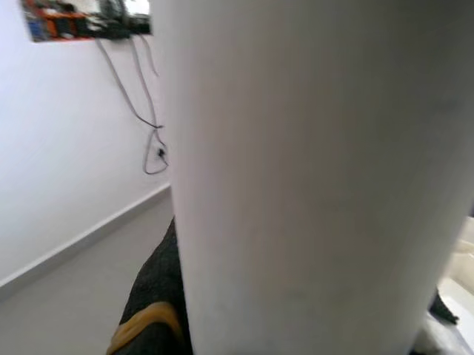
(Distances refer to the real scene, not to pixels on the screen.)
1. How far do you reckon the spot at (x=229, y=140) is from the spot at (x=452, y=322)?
6.4 cm.
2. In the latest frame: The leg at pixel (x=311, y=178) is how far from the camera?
4.8 cm.
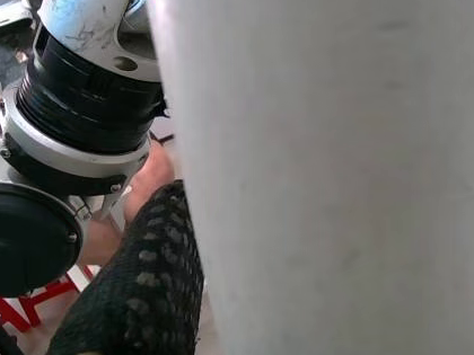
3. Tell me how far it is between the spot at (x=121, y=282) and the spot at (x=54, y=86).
13.9 cm.
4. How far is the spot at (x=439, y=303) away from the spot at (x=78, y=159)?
17.5 cm.
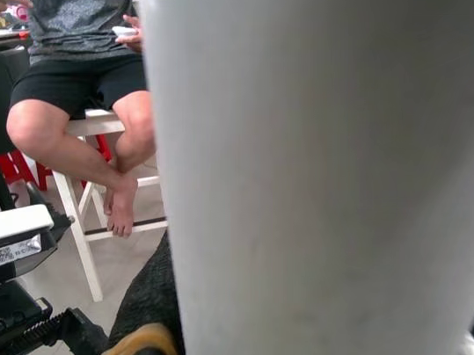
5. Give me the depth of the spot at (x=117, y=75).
98.9 cm.
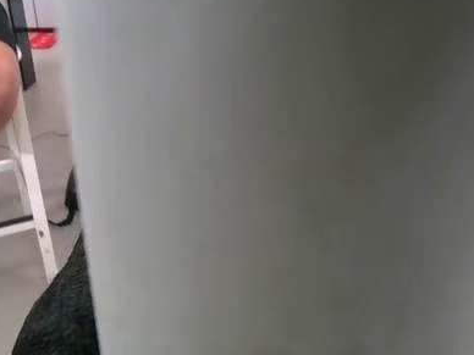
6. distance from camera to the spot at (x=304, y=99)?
4.7 cm.
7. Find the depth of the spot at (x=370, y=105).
4.7 cm.
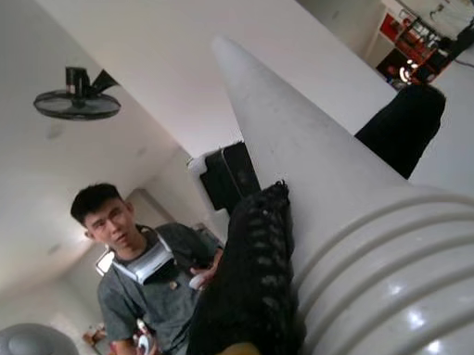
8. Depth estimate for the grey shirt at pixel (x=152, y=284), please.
129.7 cm.
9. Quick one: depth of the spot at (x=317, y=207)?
8.2 cm.
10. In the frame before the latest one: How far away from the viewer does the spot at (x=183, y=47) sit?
4.7 cm.
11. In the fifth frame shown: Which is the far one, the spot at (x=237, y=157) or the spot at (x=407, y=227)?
The spot at (x=237, y=157).
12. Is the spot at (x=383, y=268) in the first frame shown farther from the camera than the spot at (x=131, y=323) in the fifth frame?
No.
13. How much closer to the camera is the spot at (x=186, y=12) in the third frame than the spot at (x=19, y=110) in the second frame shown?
14.7 cm.
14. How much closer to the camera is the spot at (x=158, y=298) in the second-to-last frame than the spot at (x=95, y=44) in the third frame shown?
91.4 cm.
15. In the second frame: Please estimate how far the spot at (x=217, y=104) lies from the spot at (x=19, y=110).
16.8 cm.
